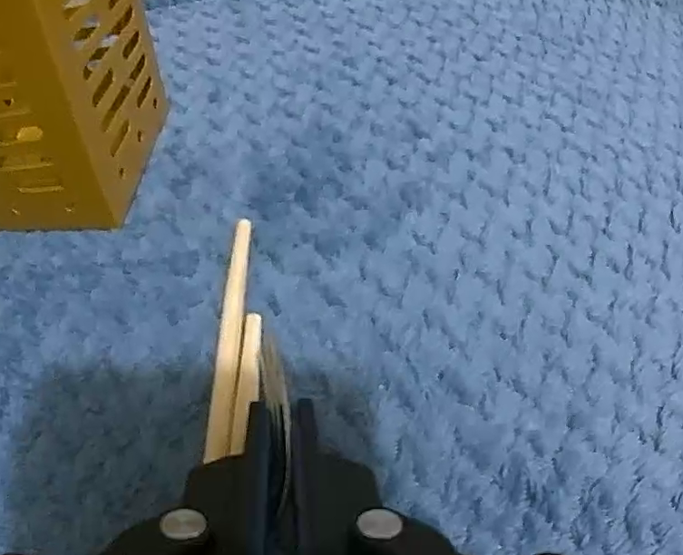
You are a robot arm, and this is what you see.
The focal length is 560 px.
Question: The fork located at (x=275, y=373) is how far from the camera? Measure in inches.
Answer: 5.7 inches

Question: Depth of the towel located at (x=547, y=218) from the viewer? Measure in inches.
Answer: 7.1 inches

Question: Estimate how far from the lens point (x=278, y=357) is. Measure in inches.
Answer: 5.9 inches

